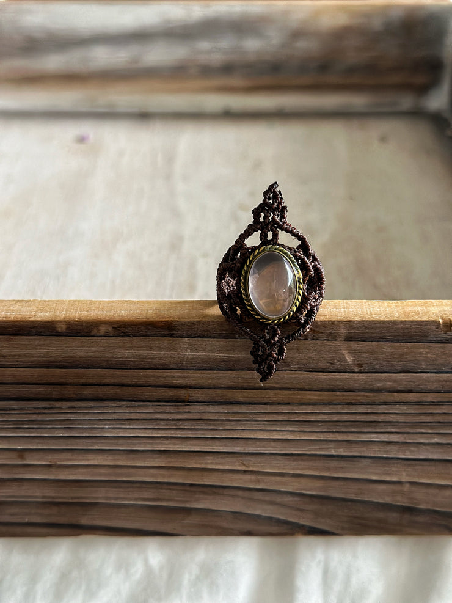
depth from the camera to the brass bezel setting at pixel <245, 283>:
9 in
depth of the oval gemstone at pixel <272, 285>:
9 in
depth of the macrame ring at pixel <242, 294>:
9 in
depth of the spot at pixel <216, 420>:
10 in
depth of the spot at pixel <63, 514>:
10 in
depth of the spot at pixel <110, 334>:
10 in
